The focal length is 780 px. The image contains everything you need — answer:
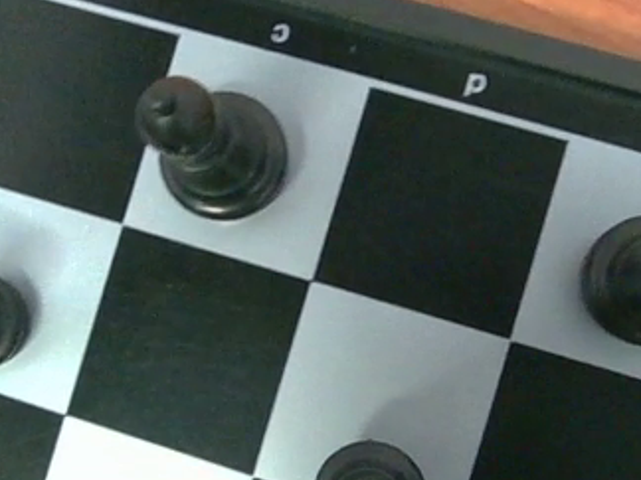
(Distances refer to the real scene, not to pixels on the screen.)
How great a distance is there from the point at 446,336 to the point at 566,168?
0.103 feet

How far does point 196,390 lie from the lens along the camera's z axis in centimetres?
12.0

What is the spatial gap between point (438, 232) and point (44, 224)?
2.46 inches

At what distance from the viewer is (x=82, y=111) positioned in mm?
127

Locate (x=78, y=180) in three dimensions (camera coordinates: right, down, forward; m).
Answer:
(-0.039, -0.009, 0.126)

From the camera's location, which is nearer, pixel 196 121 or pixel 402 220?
pixel 196 121

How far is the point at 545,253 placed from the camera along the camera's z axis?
116 mm

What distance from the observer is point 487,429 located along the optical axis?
0.375 feet

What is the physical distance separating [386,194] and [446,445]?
39 millimetres

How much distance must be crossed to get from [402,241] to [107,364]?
0.050 metres

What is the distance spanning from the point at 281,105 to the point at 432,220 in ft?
0.097

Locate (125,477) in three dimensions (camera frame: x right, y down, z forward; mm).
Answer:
(-30, 37, 121)

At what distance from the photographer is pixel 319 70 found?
0.123 m

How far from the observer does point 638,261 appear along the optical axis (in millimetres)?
101

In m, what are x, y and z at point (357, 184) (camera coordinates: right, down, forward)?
(0.006, -0.008, 0.120)

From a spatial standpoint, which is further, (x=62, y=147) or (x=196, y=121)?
(x=62, y=147)

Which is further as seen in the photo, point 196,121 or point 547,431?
point 547,431

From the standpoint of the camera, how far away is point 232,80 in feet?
0.408

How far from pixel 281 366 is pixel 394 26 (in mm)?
56

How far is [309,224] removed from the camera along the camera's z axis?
0.121 meters

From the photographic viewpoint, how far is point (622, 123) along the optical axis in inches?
4.57
